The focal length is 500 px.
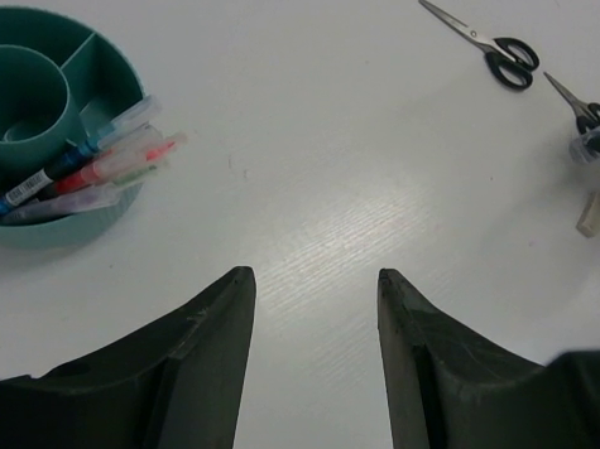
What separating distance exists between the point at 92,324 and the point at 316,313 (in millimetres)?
175

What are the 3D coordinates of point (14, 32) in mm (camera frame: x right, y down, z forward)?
(-190, -129, 340)

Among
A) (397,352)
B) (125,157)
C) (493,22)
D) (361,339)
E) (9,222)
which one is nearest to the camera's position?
(397,352)

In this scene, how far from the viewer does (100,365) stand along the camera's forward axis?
0.258 ft

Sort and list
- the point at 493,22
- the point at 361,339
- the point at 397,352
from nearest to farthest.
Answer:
the point at 397,352, the point at 361,339, the point at 493,22

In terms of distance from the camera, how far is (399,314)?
0.101m

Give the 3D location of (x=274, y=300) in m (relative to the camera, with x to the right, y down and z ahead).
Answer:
(-0.021, 0.064, 0.419)

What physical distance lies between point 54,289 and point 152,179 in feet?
0.367

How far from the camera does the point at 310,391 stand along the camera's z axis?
1.338ft

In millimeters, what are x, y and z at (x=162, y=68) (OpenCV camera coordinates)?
(-121, -138, 444)

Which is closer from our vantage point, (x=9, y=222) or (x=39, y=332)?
(x=9, y=222)

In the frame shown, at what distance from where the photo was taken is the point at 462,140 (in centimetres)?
50.5

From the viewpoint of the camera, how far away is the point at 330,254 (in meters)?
0.440

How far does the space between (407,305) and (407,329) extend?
14mm

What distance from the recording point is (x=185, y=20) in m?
0.461

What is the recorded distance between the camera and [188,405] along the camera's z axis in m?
0.086

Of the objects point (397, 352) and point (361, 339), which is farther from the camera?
point (361, 339)

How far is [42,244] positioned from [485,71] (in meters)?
0.464

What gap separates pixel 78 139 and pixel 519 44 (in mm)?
479

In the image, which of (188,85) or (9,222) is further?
(188,85)

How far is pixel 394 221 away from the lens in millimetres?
463

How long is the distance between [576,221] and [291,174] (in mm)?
320

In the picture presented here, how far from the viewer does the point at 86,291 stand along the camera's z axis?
386 mm
